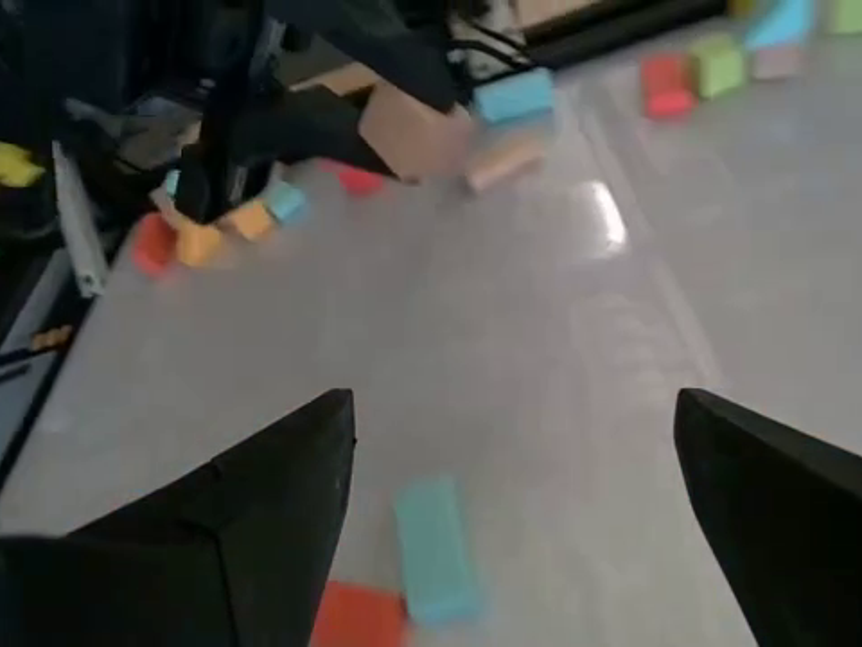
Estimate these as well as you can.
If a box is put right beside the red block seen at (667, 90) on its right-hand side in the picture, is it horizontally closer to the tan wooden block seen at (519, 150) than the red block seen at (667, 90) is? no
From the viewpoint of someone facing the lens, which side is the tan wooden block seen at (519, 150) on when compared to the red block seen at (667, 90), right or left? right
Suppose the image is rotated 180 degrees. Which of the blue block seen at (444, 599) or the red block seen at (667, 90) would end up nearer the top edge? the blue block
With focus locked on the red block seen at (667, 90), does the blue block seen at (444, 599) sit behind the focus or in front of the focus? in front of the focus
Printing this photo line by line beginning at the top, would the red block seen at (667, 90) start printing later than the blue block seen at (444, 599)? no
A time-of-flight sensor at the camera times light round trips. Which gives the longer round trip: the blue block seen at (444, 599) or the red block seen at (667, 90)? the red block
